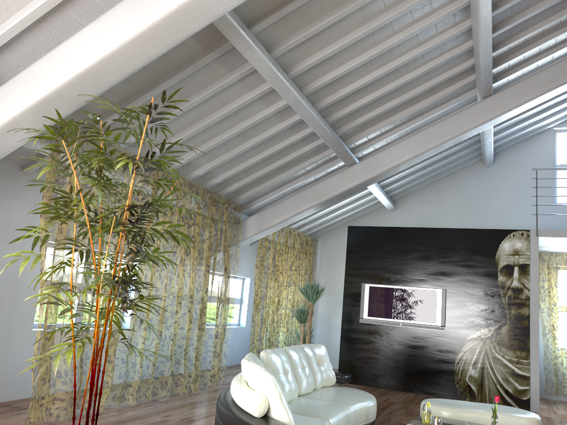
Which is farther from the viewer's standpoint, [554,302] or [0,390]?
[554,302]

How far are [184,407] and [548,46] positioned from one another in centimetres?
627

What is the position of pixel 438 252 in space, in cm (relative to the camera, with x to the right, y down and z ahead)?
(248, 64, 786)

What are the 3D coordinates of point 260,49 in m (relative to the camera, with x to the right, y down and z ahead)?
(-0.20, -1.39, 4.20)

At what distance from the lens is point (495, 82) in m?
6.65

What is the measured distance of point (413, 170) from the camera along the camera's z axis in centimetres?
895

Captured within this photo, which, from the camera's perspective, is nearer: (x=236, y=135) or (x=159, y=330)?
(x=236, y=135)

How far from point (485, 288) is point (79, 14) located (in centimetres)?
655

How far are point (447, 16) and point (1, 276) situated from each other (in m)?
5.07

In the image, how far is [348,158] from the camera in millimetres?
6795

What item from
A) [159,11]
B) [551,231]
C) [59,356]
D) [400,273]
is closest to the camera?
[59,356]

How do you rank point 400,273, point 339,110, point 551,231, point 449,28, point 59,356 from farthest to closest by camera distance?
1. point 400,273
2. point 551,231
3. point 339,110
4. point 449,28
5. point 59,356

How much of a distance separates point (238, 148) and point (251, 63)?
1.84 m

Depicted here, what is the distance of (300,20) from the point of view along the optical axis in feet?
14.3

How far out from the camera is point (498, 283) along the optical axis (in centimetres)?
743

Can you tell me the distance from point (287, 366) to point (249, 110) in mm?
2747

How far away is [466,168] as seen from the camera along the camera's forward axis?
9.59 meters

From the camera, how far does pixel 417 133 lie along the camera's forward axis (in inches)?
266

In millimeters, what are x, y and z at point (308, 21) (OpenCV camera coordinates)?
(221, -1711, 4404)

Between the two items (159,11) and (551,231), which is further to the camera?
(551,231)

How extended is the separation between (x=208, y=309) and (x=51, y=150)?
26.5 ft

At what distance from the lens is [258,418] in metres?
2.82

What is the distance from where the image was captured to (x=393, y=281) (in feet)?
26.4
